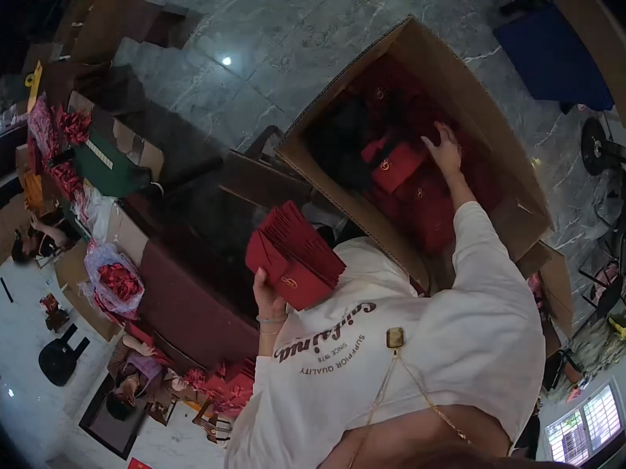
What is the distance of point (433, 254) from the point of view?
0.699 metres

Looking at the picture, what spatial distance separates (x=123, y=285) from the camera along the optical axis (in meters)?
0.703

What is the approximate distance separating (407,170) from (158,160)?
3.044ft

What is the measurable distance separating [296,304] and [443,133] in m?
0.514

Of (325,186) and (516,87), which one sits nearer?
(325,186)

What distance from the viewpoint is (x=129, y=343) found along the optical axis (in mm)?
1041

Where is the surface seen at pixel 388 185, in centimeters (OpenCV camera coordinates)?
(20.8, -13.7, 63.0)

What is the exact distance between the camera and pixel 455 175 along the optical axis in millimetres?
476

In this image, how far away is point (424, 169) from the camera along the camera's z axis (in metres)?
0.640

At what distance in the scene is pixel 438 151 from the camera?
0.488 m

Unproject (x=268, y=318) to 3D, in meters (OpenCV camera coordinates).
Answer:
(-0.089, 0.165, 0.448)

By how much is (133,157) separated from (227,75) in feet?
2.178

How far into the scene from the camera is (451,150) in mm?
478

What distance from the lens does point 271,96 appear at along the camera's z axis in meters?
1.084

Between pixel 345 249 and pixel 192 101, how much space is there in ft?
4.196

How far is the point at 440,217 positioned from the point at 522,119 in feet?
3.555

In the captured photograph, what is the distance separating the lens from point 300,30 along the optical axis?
88.8 cm

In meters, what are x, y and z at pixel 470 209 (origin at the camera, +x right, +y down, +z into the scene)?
(0.327, -0.053, 0.419)

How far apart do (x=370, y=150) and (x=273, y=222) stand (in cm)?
37.5
